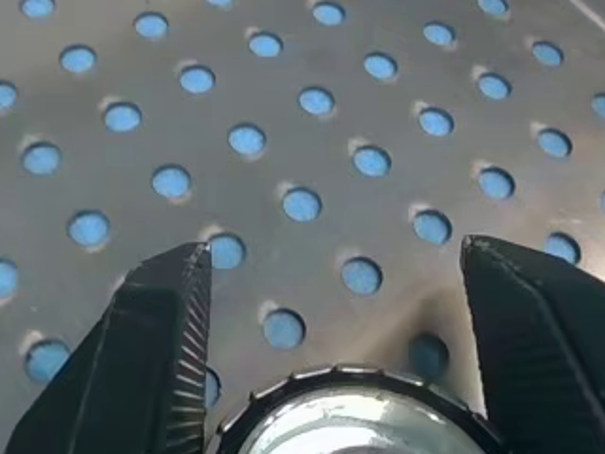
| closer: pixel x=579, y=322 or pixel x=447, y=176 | pixel x=579, y=322 |
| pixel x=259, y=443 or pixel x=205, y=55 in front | pixel x=259, y=443 |
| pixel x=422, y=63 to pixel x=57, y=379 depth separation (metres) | 0.081 |
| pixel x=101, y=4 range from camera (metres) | 0.150 |
